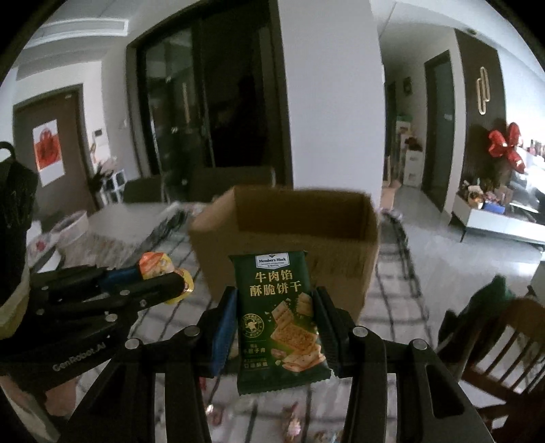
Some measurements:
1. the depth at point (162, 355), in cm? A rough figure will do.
6 centimeters
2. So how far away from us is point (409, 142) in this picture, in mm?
2723 millimeters
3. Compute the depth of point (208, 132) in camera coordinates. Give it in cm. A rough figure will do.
148 centimeters
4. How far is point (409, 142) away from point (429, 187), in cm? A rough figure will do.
87 centimeters
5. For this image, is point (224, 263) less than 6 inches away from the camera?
nope
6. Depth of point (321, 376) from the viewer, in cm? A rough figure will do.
9 centimeters
